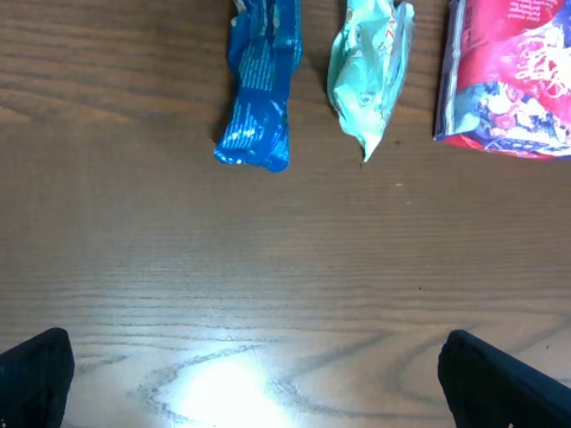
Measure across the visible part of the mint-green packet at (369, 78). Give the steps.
Physical size ≈ 5.7 cm
Endpoints: (328, 72), (402, 84)
Apparent size = sqrt((402 - 328)^2 + (84 - 72)^2) = 75 px
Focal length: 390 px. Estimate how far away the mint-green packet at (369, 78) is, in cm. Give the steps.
Distance = focal length * physical size / apparent size = 390 * 5.7 / 75 = 29.6 cm
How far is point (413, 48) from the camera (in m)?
0.323
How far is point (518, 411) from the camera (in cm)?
7.0
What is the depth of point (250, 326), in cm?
31.2
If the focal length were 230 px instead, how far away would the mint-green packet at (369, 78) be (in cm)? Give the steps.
Distance = focal length * physical size / apparent size = 230 * 5.7 / 75 = 17.5 cm
